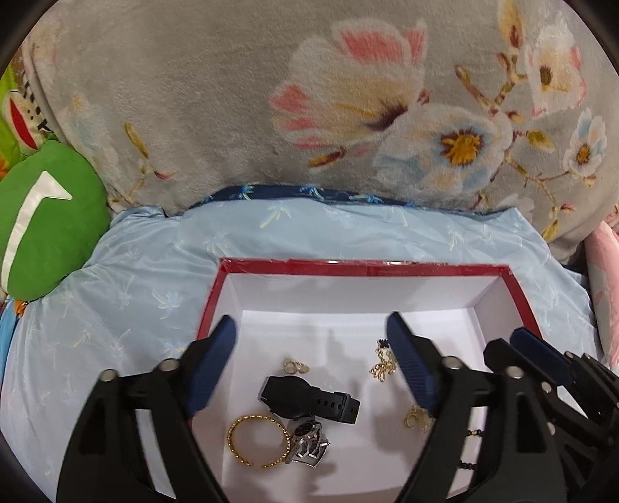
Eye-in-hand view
Judging by eye, the spot at (477, 189) is 33 centimetres from the camera.
The distance from the spot at (443, 326) to the spot at (477, 189) is 25 centimetres.
Of the spot at (318, 271) and the spot at (183, 283), the one with the larger depth is the spot at (183, 283).
The distance from the spot at (183, 283) to the spot at (318, 271) is 19 centimetres.
The depth of the spot at (443, 326) is 26 centimetres.
Measured from the camera, the spot at (393, 369) is 22 centimetres away.
The estimated depth of the spot at (495, 245) from the camera is 32 centimetres.
Taking depth into account, the spot at (330, 391) and the spot at (393, 369) are 7 centimetres apart.
